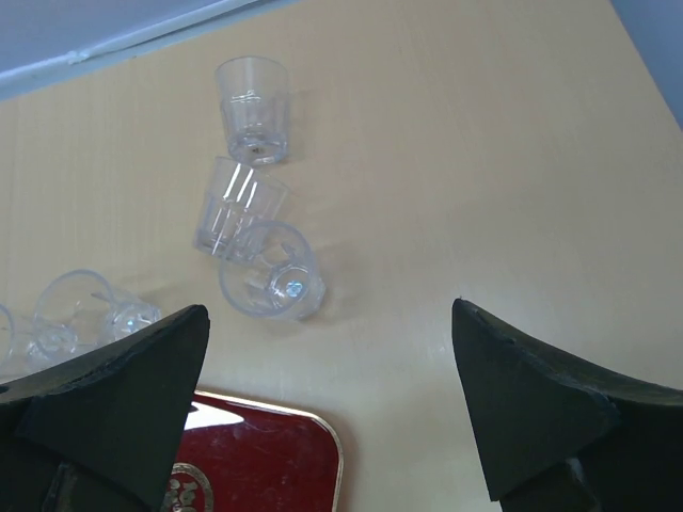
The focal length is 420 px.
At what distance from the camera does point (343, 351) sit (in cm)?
31.7

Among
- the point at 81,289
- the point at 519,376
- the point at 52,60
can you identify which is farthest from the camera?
the point at 52,60

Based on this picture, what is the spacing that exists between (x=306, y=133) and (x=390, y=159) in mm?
81

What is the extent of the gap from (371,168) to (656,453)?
32.3 cm

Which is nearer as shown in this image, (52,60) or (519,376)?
(519,376)

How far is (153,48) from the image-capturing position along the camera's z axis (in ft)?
1.487

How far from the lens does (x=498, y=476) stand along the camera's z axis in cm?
10.5

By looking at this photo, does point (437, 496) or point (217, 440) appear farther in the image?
point (217, 440)

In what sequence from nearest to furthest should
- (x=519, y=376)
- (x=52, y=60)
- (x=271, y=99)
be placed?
(x=519, y=376)
(x=271, y=99)
(x=52, y=60)

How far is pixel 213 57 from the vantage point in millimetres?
429

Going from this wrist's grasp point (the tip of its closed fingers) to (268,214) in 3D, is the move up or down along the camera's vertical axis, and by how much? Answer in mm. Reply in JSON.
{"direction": "up", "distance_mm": 53}

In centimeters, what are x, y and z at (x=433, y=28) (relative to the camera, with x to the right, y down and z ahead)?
(8.4, -21.6, 39.1)

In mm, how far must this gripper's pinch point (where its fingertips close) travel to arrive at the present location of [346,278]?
185

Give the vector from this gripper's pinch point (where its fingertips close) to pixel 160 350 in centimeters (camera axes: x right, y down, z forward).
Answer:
(-4.3, 0.5, -3.9)

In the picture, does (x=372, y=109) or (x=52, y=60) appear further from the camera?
(x=52, y=60)

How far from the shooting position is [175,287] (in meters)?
0.358

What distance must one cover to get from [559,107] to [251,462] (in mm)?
369

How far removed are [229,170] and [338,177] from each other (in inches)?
3.59

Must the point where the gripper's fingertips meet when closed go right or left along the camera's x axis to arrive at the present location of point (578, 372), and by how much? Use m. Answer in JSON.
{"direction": "right", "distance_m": 0.052}

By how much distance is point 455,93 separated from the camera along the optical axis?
1.203ft

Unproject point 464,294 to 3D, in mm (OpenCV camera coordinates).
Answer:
(90, 27, 314)

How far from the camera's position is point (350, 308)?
326mm

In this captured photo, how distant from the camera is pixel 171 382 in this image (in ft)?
0.384

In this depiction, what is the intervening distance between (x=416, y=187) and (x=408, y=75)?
113 millimetres

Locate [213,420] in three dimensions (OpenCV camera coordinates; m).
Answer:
(-0.097, 0.121, 0.314)

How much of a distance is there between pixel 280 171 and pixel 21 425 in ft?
1.073

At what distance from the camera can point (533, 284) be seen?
12.09 inches
